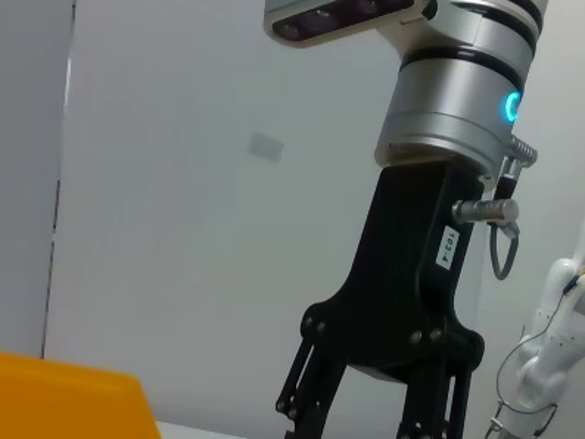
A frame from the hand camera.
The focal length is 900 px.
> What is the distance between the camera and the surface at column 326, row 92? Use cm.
81.7
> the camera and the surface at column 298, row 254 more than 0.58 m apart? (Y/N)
Y.
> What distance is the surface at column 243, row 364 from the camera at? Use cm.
83.2
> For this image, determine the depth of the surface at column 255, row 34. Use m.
0.825
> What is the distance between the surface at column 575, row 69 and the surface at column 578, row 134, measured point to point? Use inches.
7.1
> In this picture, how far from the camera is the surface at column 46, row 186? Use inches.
32.9
